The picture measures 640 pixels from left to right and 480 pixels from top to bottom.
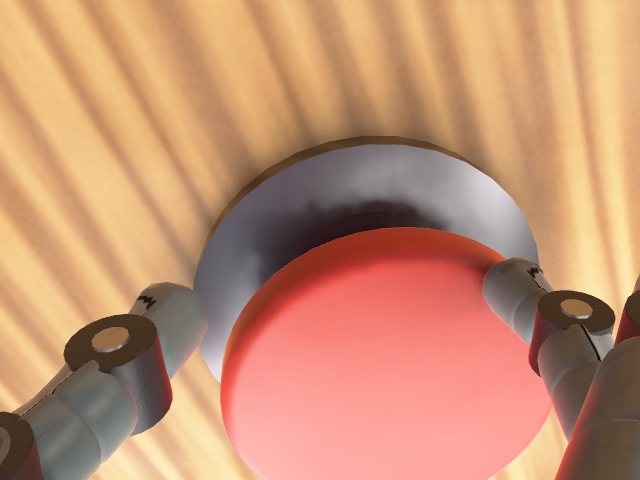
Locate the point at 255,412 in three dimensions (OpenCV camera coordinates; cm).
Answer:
(-1.6, 4.3, 13.6)

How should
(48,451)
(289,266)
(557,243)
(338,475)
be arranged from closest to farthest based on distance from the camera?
(48,451)
(289,266)
(338,475)
(557,243)

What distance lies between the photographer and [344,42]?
144mm

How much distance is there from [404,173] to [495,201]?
30 millimetres

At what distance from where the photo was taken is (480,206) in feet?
0.516

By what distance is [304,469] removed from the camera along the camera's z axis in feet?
0.483

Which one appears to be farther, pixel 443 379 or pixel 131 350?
pixel 443 379

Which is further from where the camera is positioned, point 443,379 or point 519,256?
point 519,256

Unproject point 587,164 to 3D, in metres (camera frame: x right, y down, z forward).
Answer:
(0.082, -0.023, 0.167)

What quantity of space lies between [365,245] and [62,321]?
0.110 metres

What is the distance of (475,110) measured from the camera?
15.6cm

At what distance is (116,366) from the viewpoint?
93 mm

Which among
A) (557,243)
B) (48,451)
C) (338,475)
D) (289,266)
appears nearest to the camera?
(48,451)

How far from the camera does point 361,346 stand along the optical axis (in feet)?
0.424

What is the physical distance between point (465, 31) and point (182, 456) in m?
0.178

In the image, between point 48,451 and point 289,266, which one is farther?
point 289,266

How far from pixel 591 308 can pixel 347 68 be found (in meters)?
0.086

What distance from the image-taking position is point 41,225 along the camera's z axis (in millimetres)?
160

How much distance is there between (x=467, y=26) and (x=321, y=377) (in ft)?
0.325

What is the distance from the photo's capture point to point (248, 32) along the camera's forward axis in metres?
0.140

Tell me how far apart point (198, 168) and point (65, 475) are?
0.305 ft

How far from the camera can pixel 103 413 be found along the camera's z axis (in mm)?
89

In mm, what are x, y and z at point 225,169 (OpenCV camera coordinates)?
(-27, -20, 157)
